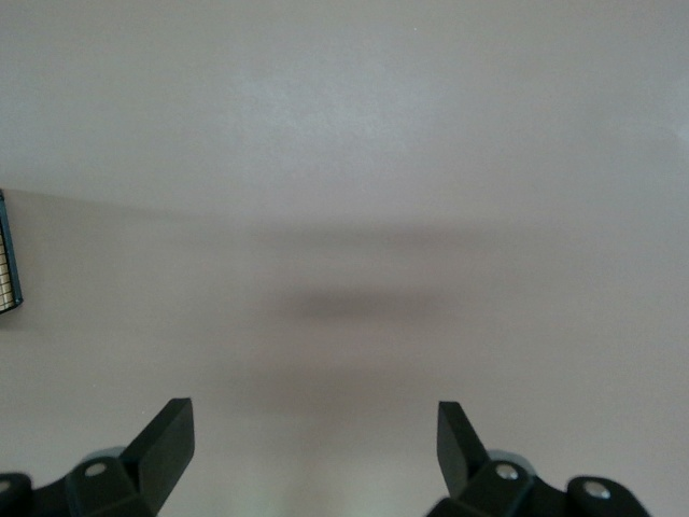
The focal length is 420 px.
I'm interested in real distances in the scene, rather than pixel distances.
Straight-line distance, the point at (x=544, y=411) to the point at (x=145, y=330)? A rough figure will do. Reply in plain English. Around 575mm.
Is the point at (x=116, y=66) more distant from the camera than 300mm? Answer yes or no. Yes
Of the point at (x=24, y=67) and the point at (x=406, y=465), which sits deeper in the scene? Reply in plain English. That's the point at (x=406, y=465).
How far from the camera would you say the point at (x=145, y=330) is? A rough figure will do. Reply in plain English. 570mm or so.
Is the point at (x=668, y=406) nearer than 300mm to the camera or not? Answer yes or no. No
